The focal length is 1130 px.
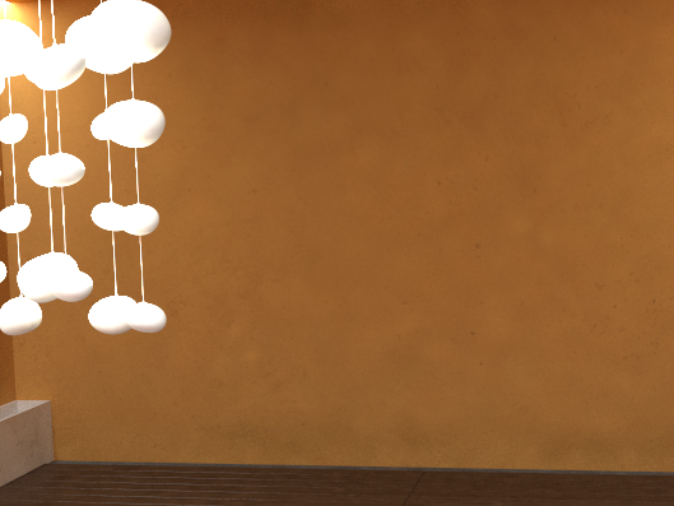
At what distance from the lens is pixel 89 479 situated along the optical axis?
22.8 feet

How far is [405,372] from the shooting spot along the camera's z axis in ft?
22.6

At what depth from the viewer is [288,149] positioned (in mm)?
6973

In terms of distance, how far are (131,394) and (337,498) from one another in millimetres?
1761

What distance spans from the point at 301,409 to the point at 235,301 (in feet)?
2.61

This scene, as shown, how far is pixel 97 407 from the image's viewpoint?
7413 mm

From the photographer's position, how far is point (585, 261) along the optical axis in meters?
6.59

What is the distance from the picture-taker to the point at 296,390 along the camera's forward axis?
7077 millimetres

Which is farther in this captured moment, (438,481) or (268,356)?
(268,356)

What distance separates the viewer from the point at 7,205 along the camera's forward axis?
24.5ft

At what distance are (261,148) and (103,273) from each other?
134 cm

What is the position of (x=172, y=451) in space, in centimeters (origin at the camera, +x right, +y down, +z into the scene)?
(-106, 128, 731)

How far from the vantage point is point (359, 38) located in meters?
6.81

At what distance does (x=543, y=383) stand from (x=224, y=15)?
2.97m

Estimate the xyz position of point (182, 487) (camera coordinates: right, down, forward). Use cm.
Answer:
(-90, 137, 666)

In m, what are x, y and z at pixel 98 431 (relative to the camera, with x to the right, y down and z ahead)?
(-1.55, 1.16, 7.42)

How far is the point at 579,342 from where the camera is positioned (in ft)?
21.8

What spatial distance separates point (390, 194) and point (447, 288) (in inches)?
26.3

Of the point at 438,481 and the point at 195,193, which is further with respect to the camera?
the point at 195,193

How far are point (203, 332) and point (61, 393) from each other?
108cm
